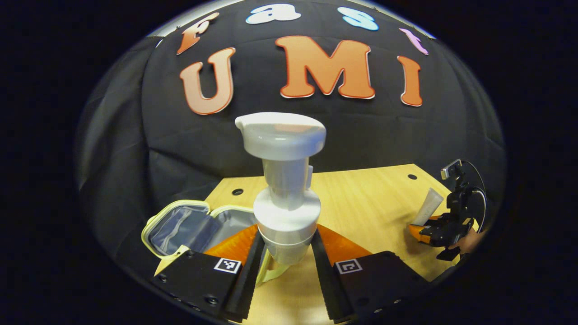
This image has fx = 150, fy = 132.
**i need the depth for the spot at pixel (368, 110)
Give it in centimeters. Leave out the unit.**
51.3

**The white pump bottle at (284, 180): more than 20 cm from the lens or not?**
No.

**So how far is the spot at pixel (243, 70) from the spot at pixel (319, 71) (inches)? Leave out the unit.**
11.4

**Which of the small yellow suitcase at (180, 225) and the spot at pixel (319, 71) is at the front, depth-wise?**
small yellow suitcase at (180, 225)

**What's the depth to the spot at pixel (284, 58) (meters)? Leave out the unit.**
0.398

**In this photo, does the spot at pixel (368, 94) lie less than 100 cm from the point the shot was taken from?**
Yes.

